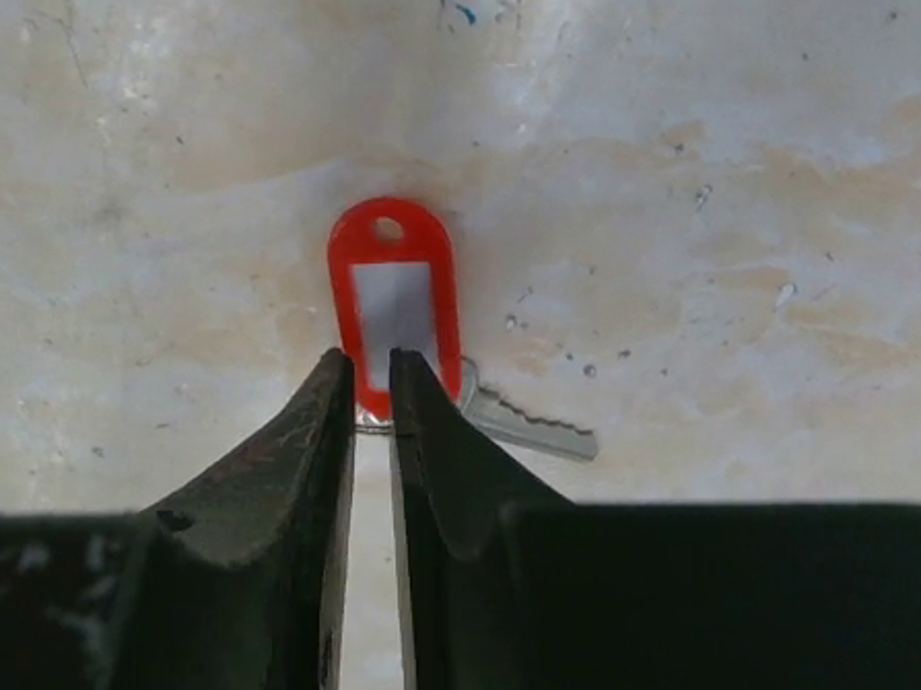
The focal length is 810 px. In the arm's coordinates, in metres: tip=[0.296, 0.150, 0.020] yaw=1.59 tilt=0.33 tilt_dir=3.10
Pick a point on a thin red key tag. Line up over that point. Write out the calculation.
Thin red key tag: at (388, 248)
Spot straight below the gripper: (375, 343)
Offset right in the picture ≈ 0.002 m
Offset up in the picture ≈ 0.021 m
Picture right, in the arm's axes = (cos(yaw), sin(yaw)) = (cos(1.59), sin(1.59)) = (-0.019, 1.000)
Picture up, in the arm's axes = (-sin(yaw), cos(yaw)) = (-1.000, -0.019)
Move = offset right × picture right + offset up × picture up = 0.002 × (-0.019, 1.000) + 0.021 × (-1.000, -0.019) = (-0.021, 0.002) m
New position = tip + move = (0.296, 0.150) + (-0.021, 0.002) = (0.275, 0.152) m
Length of the move = √((-0.021)² + 0.002²) = 0.021 m
Lined up before moving (within 0.02 m)? 0.021 ≥ 0.02, so no
